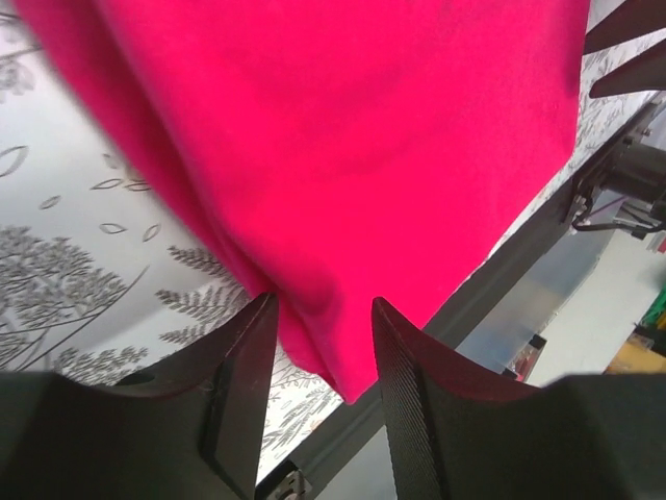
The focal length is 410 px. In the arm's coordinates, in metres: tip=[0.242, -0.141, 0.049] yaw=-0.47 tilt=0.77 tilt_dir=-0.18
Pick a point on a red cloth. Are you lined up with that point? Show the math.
Red cloth: at (350, 148)
Where the gripper would land if lowered straight down: (306, 291)
Gap right in the image ≈ 0.030 m
Gap up in the image ≈ 0.044 m
Image right, in the arm's axes = (cos(yaw), sin(yaw)) = (cos(-0.47), sin(-0.47)) = (0.892, -0.453)
Image up, in the arm's axes = (-sin(yaw), cos(yaw)) = (0.453, 0.892)
Move = gap right × image right + gap up × image up = 0.030 × (0.892, -0.453) + 0.044 × (0.453, 0.892) = (0.047, 0.026) m
New position = tip + move = (0.242, -0.141) + (0.047, 0.026) = (0.289, -0.115) m
Length of the move = √(0.047² + 0.026²) = 0.054 m
Lined up (within 0.02 m)? 0.054 ≥ 0.02, so no
